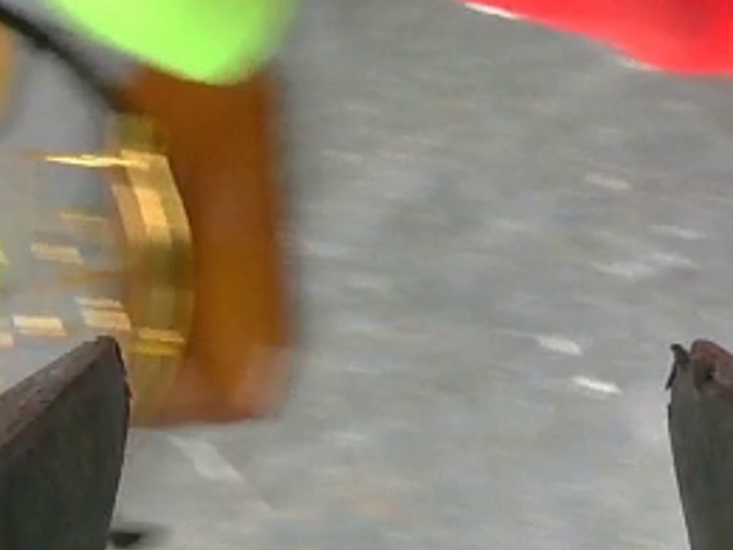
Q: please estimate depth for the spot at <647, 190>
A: Approximately 47.3 centimeters.
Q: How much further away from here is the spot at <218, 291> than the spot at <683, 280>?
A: Approximately 14.5 centimeters.
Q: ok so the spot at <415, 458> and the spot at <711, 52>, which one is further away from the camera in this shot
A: The spot at <415, 458>.
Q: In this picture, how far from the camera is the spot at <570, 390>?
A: Approximately 49.0 centimeters.
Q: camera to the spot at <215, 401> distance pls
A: Approximately 60.6 centimeters.
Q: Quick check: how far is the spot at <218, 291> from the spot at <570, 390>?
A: Approximately 21.1 centimeters.
